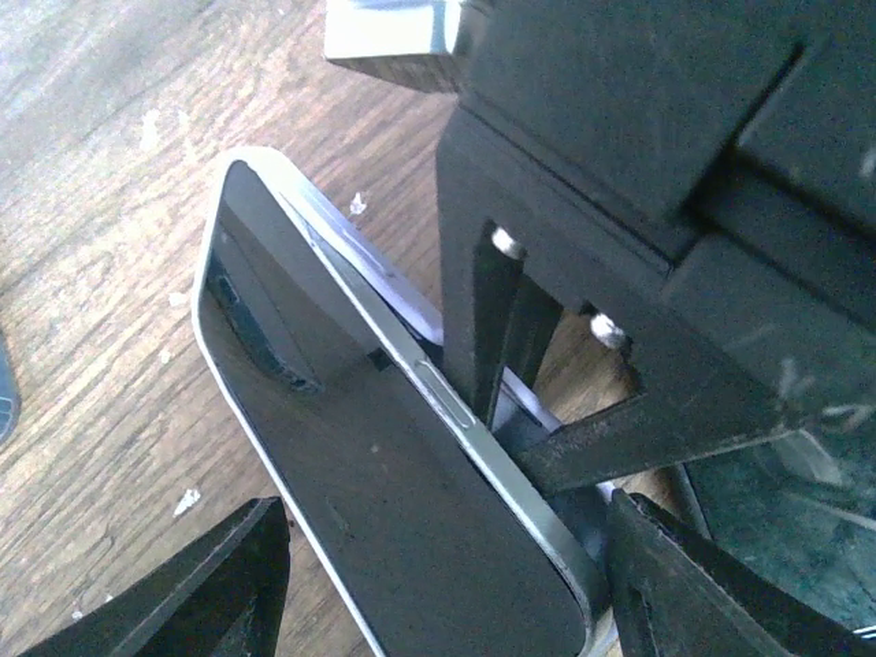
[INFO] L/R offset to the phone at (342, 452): 25 mm left
